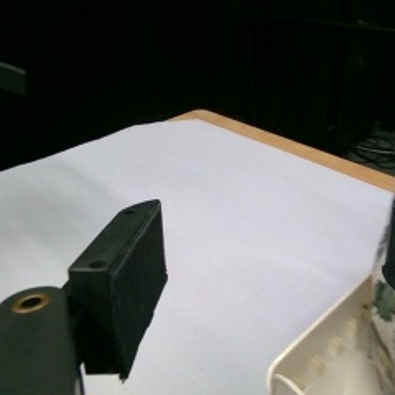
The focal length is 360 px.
**Question:** How far is the spot at (321, 58) from me, looking through this camera? In inches, please. Leave out the unit.
**Answer:** 59.6

**Question:** Estimate the distance from the camera to the spot at (342, 293). In inches, please. Leave out the unit.
**Answer:** 13.2

**Question:** Roughly how far is the spot at (342, 293) from the spot at (226, 124) in the actual scene? In inches, please. Leave out the unit.
**Answer:** 18.9

**Question:** Camera-to-spot at (195, 104) range? In inches, please. Leave out the unit.
**Answer:** 64.8

**Question:** Tell which is farther away: the spot at (270, 162) or the spot at (226, 124).
**Answer:** spot at (226, 124)

**Question:** The spot at (173, 361) is how far from the camera? In inches, please. Leave out the unit.
**Answer:** 11.8

**Question:** From this vantage point, how far off is the spot at (387, 145)? In inches, please. Leave out the unit.
**Answer:** 77.4

**Question:** What's the distance between the spot at (387, 145) and the spot at (321, 58)? In inches, please. Leave out the unit.
**Answer:** 30.9

